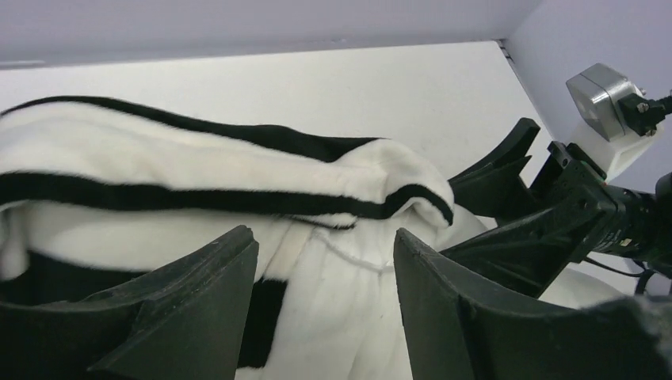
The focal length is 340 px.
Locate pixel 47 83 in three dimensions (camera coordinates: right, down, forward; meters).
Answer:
(-0.412, -0.161, 0.487)

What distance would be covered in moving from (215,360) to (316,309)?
0.441 ft

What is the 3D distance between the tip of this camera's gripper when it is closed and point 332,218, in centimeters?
8.5

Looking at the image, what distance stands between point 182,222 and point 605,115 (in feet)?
0.89

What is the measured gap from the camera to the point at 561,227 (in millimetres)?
220

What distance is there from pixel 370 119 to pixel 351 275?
435 millimetres

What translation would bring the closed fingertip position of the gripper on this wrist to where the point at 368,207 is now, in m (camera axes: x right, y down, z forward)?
(0.030, -0.008, 0.099)

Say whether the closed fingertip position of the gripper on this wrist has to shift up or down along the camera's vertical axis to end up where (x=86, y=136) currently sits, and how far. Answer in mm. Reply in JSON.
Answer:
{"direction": "up", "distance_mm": 49}

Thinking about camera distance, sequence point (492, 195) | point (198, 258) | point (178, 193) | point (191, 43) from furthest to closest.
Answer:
point (191, 43), point (492, 195), point (178, 193), point (198, 258)

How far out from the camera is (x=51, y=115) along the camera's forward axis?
182 mm

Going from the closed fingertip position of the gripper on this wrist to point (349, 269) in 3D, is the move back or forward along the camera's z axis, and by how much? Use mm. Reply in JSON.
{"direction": "forward", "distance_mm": 92}

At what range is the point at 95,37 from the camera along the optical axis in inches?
19.78

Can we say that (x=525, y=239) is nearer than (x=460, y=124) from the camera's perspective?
Yes

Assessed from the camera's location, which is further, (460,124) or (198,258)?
(460,124)

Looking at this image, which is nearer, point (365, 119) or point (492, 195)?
point (492, 195)

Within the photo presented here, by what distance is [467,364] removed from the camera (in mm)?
63

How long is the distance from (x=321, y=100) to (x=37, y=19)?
41.1 cm

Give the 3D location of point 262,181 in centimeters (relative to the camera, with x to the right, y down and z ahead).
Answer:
(-4.4, -0.8, 21.5)

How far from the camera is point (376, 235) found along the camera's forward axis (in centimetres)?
25.2

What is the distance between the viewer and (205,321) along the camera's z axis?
0.309 ft

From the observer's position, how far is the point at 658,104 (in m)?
0.21

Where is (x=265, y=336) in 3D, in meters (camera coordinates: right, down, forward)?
(-0.045, 0.094, 0.226)

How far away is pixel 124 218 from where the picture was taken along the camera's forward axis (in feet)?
0.64

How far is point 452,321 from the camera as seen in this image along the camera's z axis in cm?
7.1

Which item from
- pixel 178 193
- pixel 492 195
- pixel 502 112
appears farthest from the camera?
pixel 502 112

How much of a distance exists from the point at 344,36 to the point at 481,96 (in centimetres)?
32.3

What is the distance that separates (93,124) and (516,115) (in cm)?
78.8
